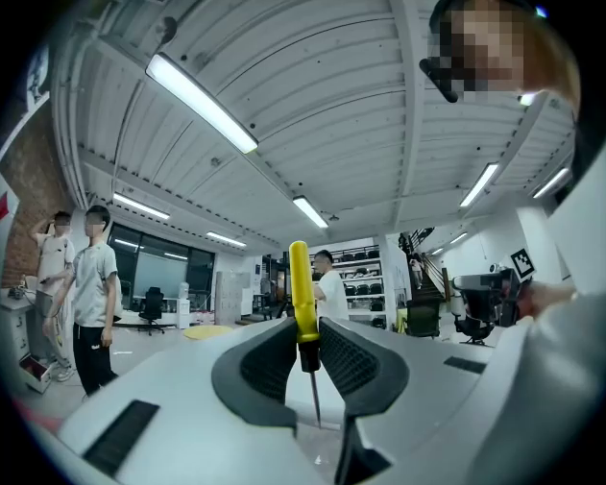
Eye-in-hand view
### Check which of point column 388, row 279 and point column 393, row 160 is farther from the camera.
point column 388, row 279

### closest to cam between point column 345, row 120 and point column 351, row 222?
point column 345, row 120

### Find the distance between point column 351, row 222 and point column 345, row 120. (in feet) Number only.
8.8

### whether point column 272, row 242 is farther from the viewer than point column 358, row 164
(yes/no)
Yes.

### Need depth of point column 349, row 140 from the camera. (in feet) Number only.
5.1

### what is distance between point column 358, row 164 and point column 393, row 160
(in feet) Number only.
1.7

